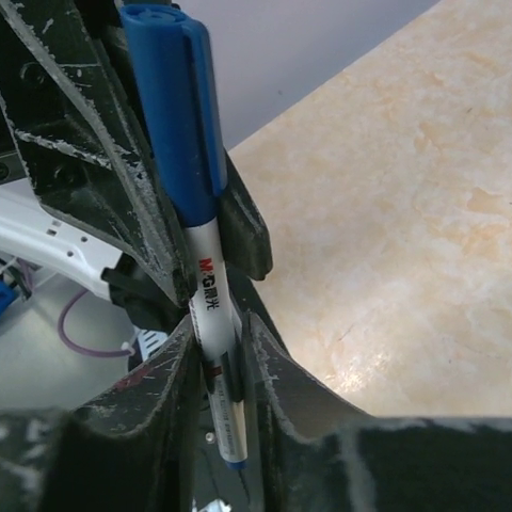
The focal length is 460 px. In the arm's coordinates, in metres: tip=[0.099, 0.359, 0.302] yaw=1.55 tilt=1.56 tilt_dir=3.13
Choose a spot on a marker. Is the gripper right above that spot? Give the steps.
Marker: at (168, 37)
Where the gripper would land: (223, 322)
Offset right in the image ≈ 0.034 m (measured parallel to the ground, though from here the point appears left of the landing spot)
Offset up in the image ≈ -0.002 m
Image right, in the arm's axes = (cos(yaw), sin(yaw)) = (cos(1.55), sin(1.55)) = (0.021, 1.000)
Image up, in the arm's axes = (-sin(yaw), cos(yaw)) = (-1.000, 0.021)
Move = offset right · image right + offset up · image up = 0.034 · (0.021, 1.000) + (-0.002) · (-1.000, 0.021) = (0.003, 0.034) m
Target = tip + move = (0.099, 0.359) + (0.003, 0.034) = (0.102, 0.393) m
Distance to move = √(0.003² + 0.034²) = 0.034 m
Lined up (within 0.02 m)? 0.034 ≥ 0.02, so no
